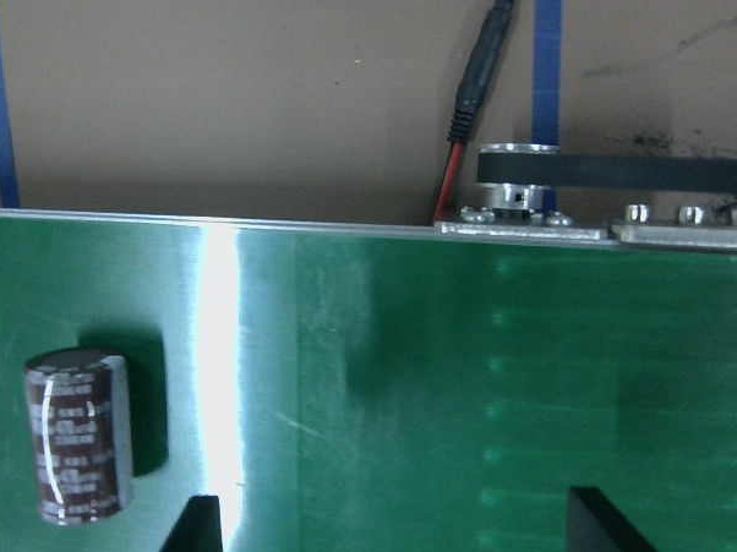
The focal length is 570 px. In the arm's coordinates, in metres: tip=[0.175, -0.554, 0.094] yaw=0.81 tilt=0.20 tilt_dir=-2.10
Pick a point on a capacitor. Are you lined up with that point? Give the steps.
Capacitor: at (74, 386)
Going straight down, the gripper lands at: (401, 460)
Error right in the image ≈ -0.103 m
Error up in the image ≈ 0.028 m
Image right, in the arm's axes = (cos(yaw), sin(yaw)) = (cos(0.81), sin(0.81)) = (0.689, 0.724)
Image up, in the arm's axes = (-sin(yaw), cos(yaw)) = (-0.724, 0.689)
Move = error right × image right + error up × image up = -0.103 × (0.689, 0.724) + 0.028 × (-0.724, 0.689) = (-0.091, -0.055) m
Target = tip + move = (0.175, -0.554) + (-0.091, -0.055) = (0.084, -0.609) m
Distance to move = √((-0.091)² + (-0.055)²) = 0.106 m
Lined up (within 0.02 m)? 0.106 ≥ 0.02, so no
